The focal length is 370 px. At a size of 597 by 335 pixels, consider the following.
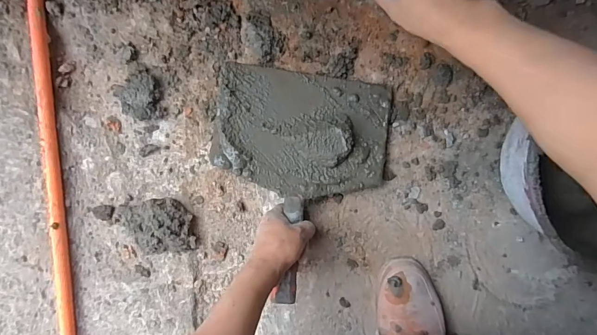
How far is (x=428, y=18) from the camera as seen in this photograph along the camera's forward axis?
373 millimetres

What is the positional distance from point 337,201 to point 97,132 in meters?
0.38

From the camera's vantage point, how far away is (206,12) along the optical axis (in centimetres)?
55.1

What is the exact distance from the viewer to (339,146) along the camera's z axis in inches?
20.30

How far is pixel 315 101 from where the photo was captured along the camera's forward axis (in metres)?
0.54

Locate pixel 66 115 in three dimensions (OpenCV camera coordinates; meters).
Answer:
(-0.349, -0.078, 0.556)

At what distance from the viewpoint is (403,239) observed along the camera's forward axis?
56.8 cm

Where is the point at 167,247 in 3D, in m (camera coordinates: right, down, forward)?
(-0.203, 0.124, 0.572)

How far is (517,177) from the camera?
494mm

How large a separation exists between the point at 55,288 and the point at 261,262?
360mm

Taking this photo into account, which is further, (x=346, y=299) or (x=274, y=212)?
(x=346, y=299)

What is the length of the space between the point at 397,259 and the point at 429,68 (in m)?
0.29

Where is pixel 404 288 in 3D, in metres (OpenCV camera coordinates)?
(0.151, 0.172, 0.526)

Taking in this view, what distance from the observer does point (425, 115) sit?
55.8cm

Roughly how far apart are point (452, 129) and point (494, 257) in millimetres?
212

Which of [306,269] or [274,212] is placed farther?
[306,269]

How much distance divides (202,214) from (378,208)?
0.908 feet

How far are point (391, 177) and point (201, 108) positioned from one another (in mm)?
310

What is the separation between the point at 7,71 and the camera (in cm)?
54.8

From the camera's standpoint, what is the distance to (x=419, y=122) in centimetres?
55.8
